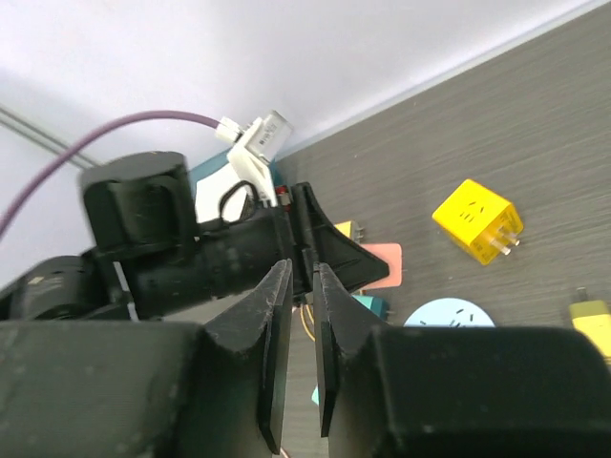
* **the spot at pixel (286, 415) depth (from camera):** 48.0 cm.
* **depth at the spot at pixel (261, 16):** 55.0 cm.
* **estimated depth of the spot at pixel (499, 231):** 38.0 cm.
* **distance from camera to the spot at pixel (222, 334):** 7.6 cm.
